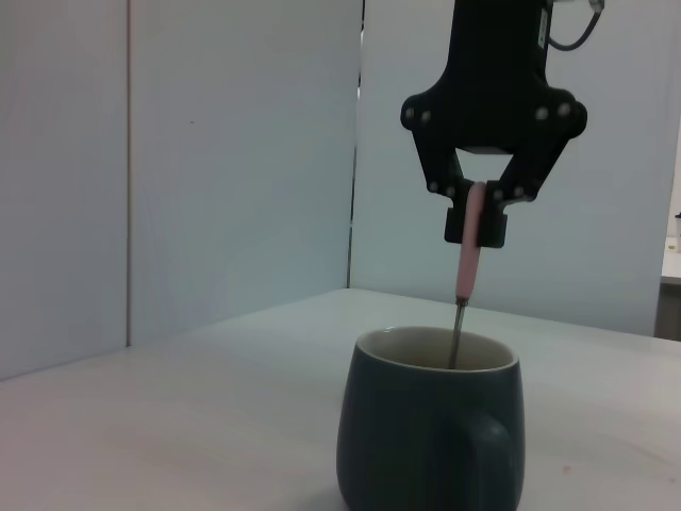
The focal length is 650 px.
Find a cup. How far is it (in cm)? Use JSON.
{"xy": [431, 435], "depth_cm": 27.9}
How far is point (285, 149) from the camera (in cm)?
78.4
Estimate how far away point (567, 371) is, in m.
0.60
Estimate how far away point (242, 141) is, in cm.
71.2
